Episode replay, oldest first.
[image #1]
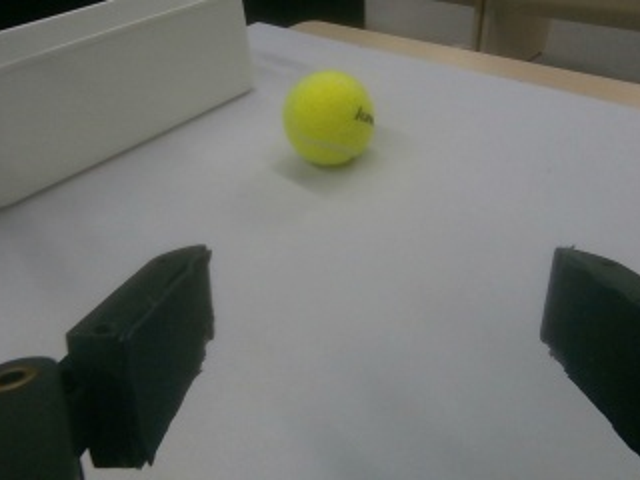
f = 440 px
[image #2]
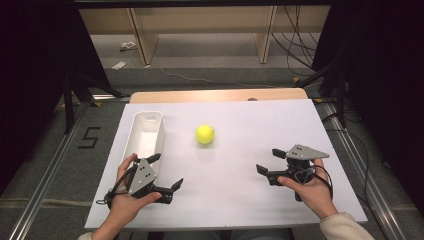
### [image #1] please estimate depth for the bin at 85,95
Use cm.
33.3

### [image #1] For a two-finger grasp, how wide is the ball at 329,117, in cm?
6.3

